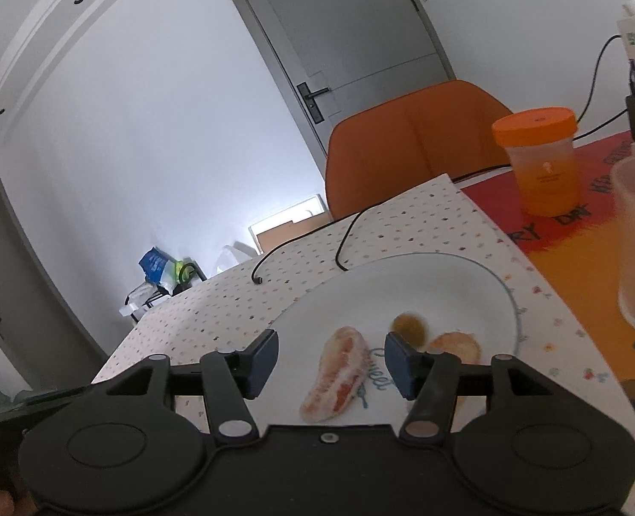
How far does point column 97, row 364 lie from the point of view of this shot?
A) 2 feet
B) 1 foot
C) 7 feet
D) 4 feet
C) 7 feet
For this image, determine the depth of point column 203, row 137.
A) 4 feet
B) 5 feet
B) 5 feet
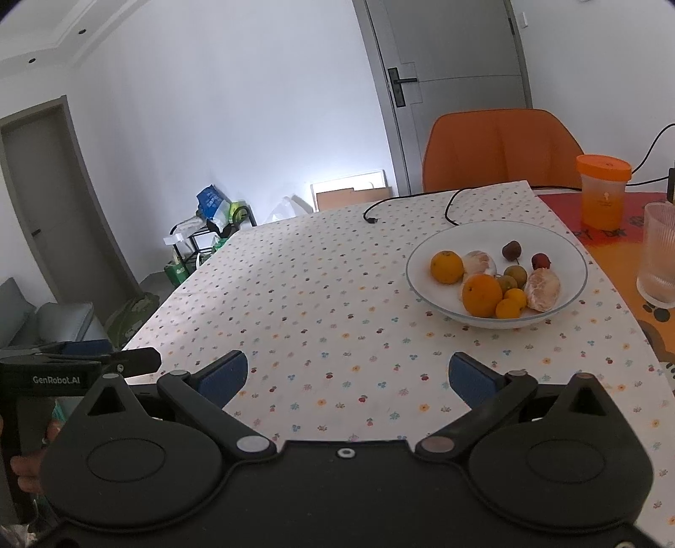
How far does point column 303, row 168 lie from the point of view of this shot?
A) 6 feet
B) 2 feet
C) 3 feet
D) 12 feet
A) 6 feet
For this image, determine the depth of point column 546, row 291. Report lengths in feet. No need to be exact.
1 foot
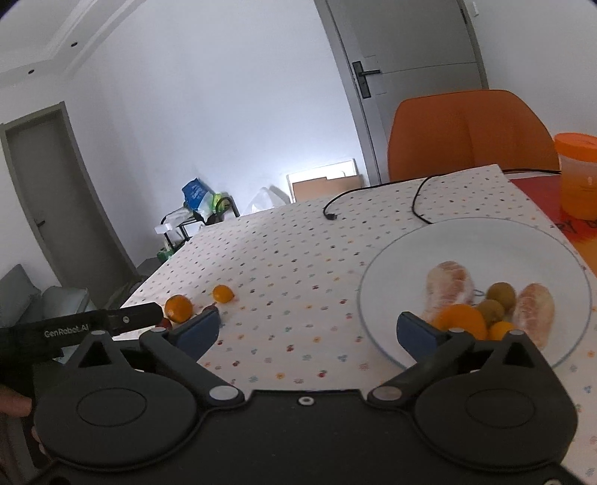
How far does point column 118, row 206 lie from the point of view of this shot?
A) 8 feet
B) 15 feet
A) 8 feet
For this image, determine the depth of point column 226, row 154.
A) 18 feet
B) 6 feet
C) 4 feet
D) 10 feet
B) 6 feet
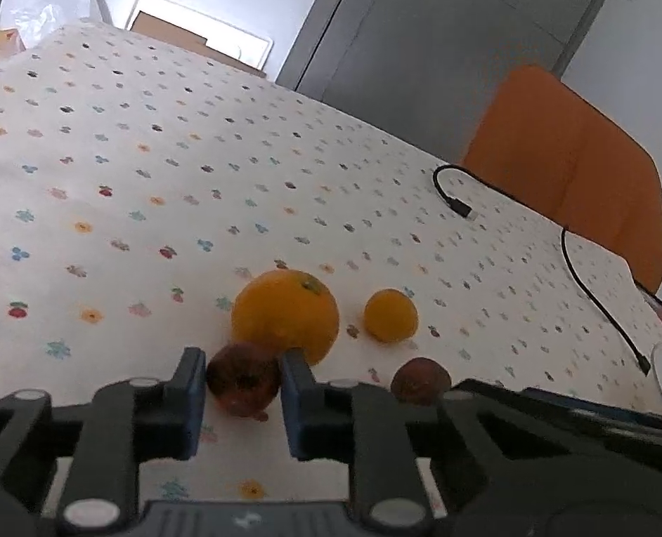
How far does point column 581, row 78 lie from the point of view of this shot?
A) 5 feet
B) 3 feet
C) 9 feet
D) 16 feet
A) 5 feet
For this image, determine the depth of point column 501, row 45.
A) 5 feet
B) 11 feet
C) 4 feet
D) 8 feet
A) 5 feet
